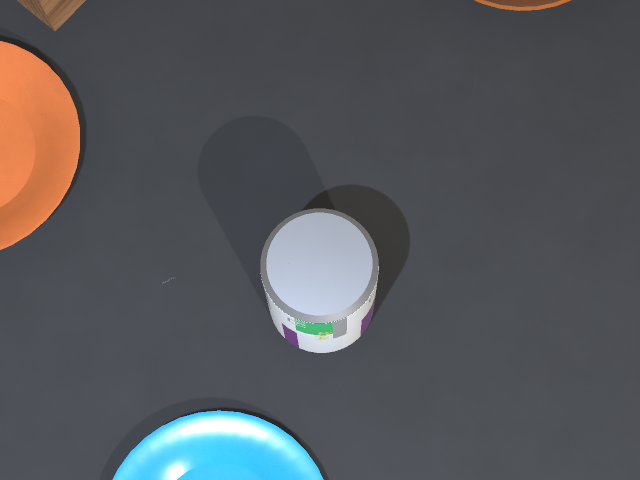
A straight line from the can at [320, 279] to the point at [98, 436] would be 20.7 centimeters long.
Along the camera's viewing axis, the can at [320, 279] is 74.8 centimeters out.
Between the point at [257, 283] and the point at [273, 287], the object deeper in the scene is the point at [257, 283].
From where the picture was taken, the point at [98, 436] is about 83.3 centimeters away.
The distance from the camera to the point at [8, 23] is 91.9 centimeters.
